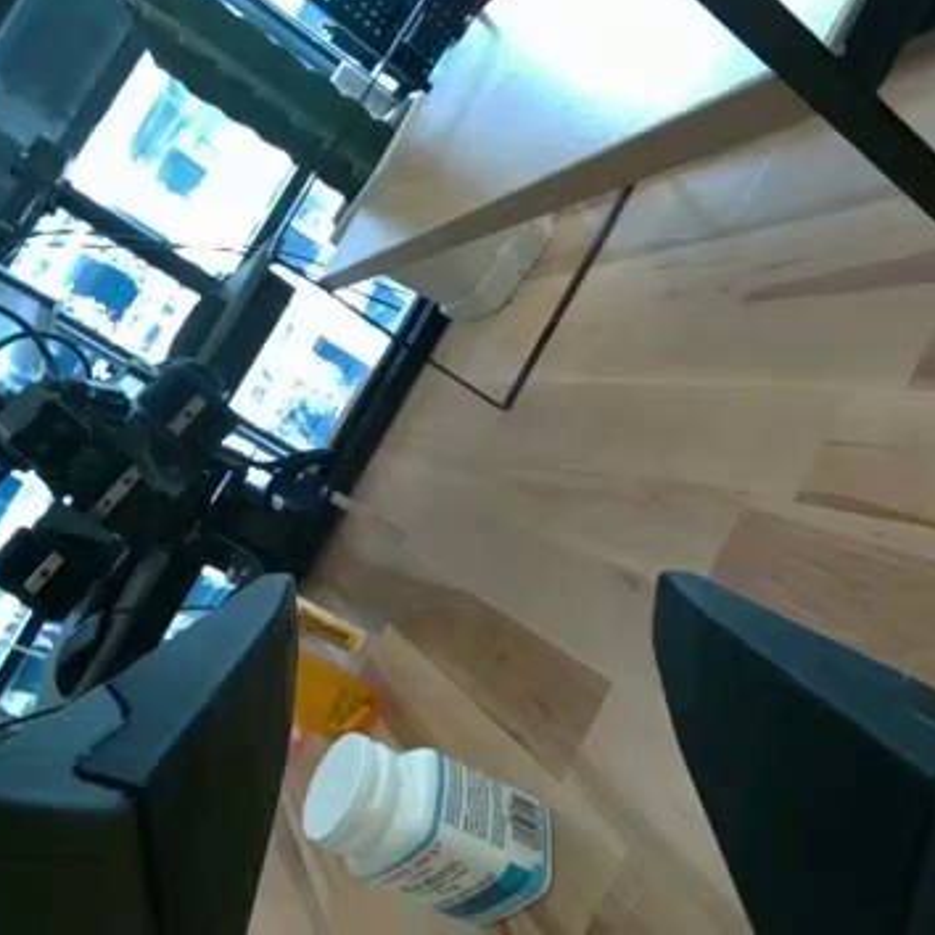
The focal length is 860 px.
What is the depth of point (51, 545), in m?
0.54
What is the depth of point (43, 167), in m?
1.34
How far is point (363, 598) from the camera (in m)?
0.62
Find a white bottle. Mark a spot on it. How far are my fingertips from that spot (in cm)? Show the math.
Where the fingertips would meet: pixel (489, 608), depth: about 10.9 cm
White bottle: pixel (434, 830), depth: about 29.5 cm
Forward = object depth - fingertip depth = 29.5 - 10.9 = 18.6 cm
Right of the fingertips: about -0.1 cm
Down from the fingertips: about 10.9 cm
Total distance = sqrt(forward^2 + right^2 + down^2) = sqrt(18.6^2 + (-0.1)^2 + 10.9^2) = 21.6 cm
